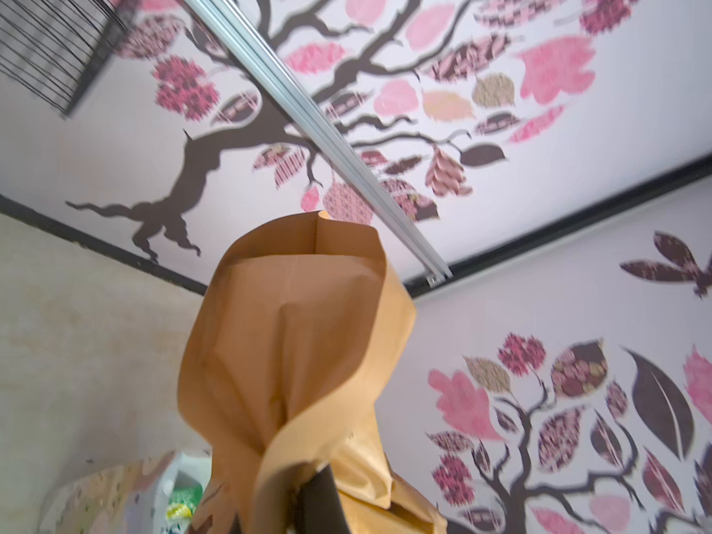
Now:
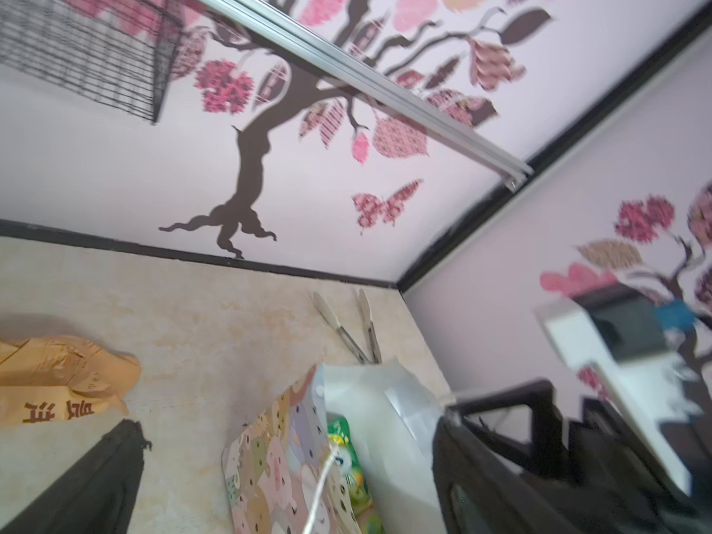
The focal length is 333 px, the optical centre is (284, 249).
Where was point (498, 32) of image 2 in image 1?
[460, 151]
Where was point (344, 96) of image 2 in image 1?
[308, 148]
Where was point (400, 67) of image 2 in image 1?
[368, 144]
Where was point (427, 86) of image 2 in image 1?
[387, 170]
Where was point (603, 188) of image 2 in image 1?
[499, 314]
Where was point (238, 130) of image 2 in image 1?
[188, 137]
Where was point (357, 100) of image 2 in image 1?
[319, 157]
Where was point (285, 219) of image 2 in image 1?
[215, 239]
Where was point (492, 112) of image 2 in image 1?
[435, 215]
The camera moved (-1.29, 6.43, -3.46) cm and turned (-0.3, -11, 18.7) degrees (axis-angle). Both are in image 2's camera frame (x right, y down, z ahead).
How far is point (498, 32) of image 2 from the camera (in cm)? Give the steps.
Match in image 1: (460, 151)
Lens distortion: small, but non-square pixels can throw off triangulation
Depth by eye ≈ 53.4 cm
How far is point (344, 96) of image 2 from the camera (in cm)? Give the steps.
Match in image 1: (308, 148)
Lens distortion: small, but non-square pixels can throw off triangulation
Depth by eye ≈ 55.4 cm
